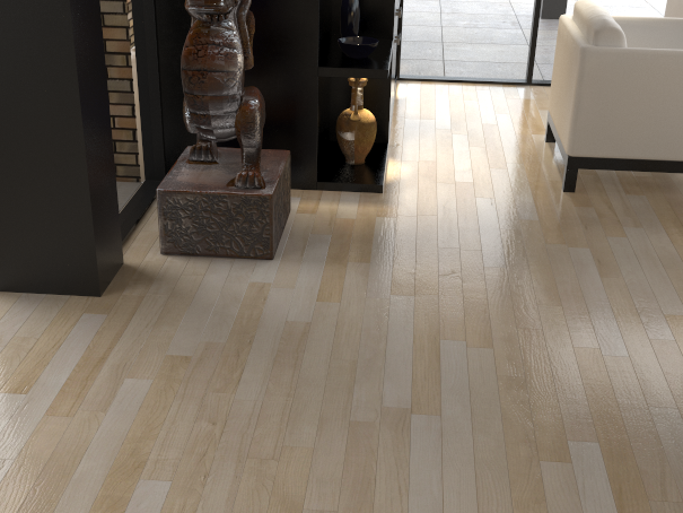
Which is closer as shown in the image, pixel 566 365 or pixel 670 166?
pixel 566 365

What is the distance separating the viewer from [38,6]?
12.0 ft

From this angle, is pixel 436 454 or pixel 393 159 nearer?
pixel 436 454

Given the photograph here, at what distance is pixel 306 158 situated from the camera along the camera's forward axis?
5.31 m

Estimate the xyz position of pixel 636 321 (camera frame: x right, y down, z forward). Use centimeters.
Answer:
(117, 26, 399)

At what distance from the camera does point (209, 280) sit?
4259mm

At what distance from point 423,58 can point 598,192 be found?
8.68 feet

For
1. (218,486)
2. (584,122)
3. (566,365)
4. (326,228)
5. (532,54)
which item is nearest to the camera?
(218,486)

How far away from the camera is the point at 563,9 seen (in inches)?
295

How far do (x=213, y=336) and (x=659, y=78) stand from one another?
9.07 ft

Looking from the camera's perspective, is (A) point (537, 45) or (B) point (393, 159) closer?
(B) point (393, 159)

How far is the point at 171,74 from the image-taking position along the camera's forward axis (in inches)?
204

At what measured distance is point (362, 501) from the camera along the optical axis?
2838 millimetres

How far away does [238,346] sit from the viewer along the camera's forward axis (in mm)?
3711

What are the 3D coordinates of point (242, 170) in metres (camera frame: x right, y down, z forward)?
(-0.44, -0.37, 4.47)

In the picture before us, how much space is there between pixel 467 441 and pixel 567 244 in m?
1.83

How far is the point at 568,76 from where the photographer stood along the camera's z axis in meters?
5.51

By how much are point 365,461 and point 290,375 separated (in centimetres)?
59

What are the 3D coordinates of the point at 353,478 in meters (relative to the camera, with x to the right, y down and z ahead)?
(0.04, 0.66, 2.94)

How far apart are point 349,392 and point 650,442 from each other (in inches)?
39.6

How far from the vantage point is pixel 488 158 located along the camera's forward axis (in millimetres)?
5952

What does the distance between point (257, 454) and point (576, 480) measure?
3.20ft

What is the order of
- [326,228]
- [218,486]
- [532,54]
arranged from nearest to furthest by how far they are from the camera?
[218,486] < [326,228] < [532,54]
